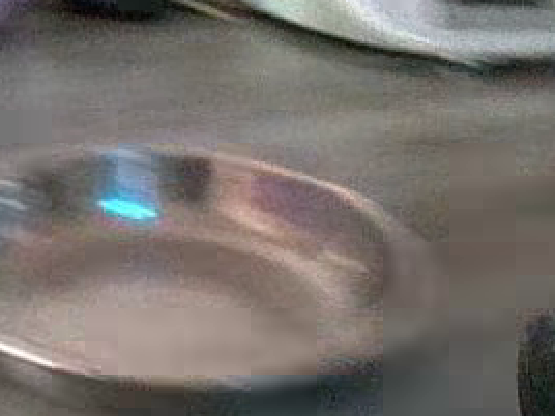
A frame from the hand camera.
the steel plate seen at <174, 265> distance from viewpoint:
29 centimeters
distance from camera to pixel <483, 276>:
32 centimeters
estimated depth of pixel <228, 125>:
47 centimeters
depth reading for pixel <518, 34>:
64 centimeters
